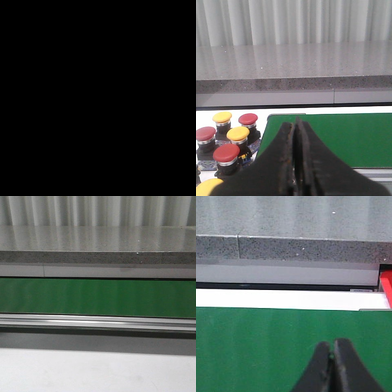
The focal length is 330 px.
Question: In terms of distance to the camera, which is greater: pixel <230, 351> or pixel <240, 220>?
[a] pixel <230, 351> [b] pixel <240, 220>
Answer: b

Question: Pixel <358, 371> — depth?
[a] 89 mm [b] 153 mm [c] 52 mm
Answer: a

Question: Range to pixel <227, 370>?
[a] 282 mm [b] 151 mm
Answer: a

Question: Could you estimate how far pixel <362, 377> is from the camera?
[a] 56 mm [b] 86 mm
Answer: b

Question: what depth is pixel <261, 354> at
[a] 176 mm [b] 104 mm [c] 297 mm [d] 503 mm
Answer: c

Question: Depth of pixel <378, 291> from the viewer?
[a] 991 mm [b] 545 mm
Answer: b

Question: how far apart pixel <358, 371> and pixel <362, 377>
Answer: 3 mm.

